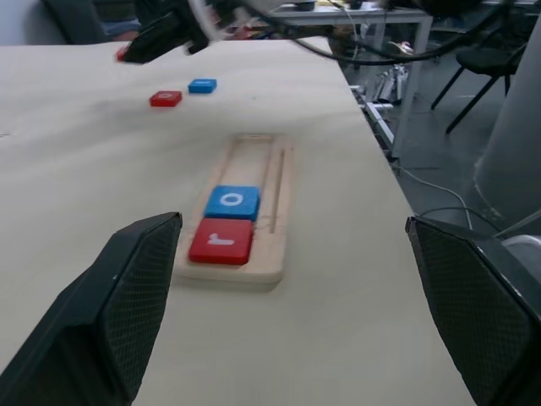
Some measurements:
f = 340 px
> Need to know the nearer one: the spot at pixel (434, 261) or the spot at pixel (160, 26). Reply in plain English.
The closer one is the spot at pixel (434, 261).
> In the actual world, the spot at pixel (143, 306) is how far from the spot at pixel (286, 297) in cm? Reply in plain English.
I'd say 10.6 cm.
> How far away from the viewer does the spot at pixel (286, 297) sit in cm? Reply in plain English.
Roughly 16.9 cm from the viewpoint.
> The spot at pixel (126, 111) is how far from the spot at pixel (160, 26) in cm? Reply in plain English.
About 10.0 cm, straight-line.
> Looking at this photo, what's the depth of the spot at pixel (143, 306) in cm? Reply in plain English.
It's 7.1 cm away.
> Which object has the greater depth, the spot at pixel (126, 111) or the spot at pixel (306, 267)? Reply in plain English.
It's the spot at pixel (126, 111).
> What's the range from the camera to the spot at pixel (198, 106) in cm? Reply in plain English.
Its depth is about 37.9 cm.
